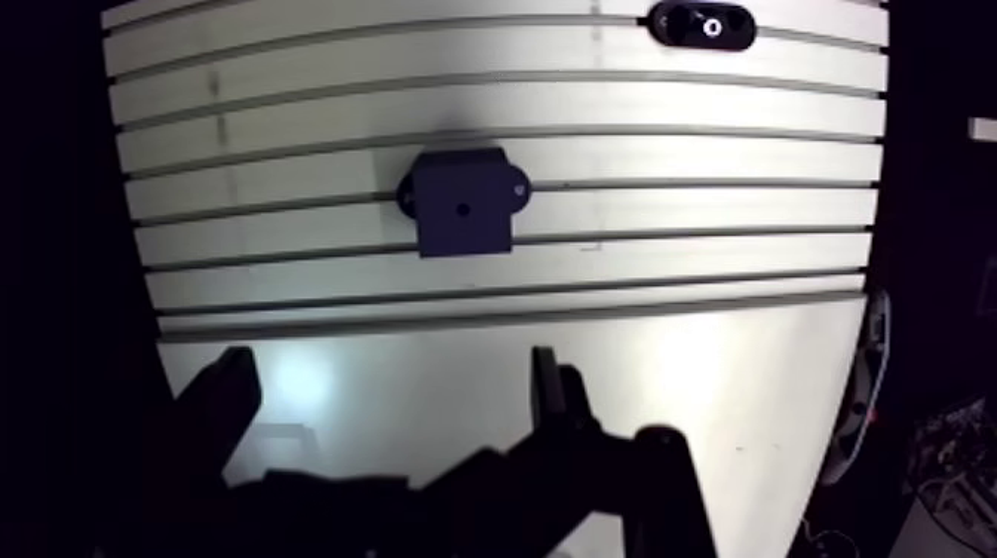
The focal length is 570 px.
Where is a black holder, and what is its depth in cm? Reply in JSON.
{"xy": [462, 192], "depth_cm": 43.3}
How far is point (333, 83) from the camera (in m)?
0.46
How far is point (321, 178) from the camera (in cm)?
49.2
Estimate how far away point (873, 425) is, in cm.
186.1
